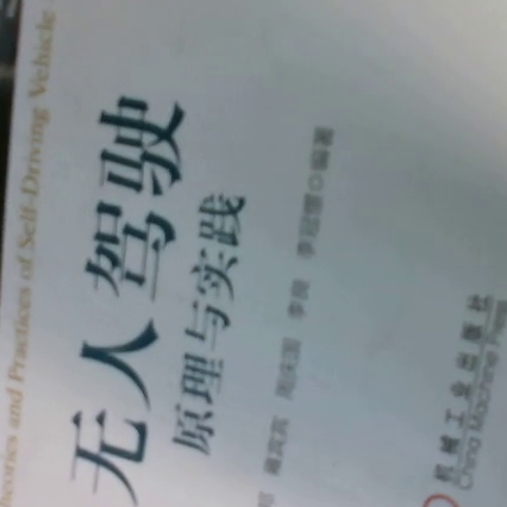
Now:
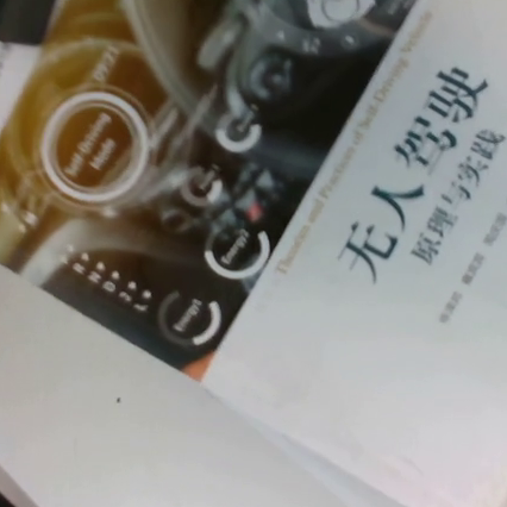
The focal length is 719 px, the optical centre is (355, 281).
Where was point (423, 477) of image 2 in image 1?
out of view
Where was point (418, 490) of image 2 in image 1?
out of view
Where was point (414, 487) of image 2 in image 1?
out of view
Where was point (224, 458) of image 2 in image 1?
out of view
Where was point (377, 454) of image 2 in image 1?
out of view
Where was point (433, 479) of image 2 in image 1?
out of view
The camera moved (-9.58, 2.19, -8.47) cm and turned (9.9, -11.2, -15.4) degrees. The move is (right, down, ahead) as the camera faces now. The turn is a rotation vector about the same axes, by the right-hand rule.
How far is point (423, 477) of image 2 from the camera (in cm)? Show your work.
Same point in image 1: out of view, so can't triangulate
Depth ≈ 25.1 cm
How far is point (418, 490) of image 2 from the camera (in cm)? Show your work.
Same point in image 1: out of view, so can't triangulate
Depth ≈ 25.2 cm
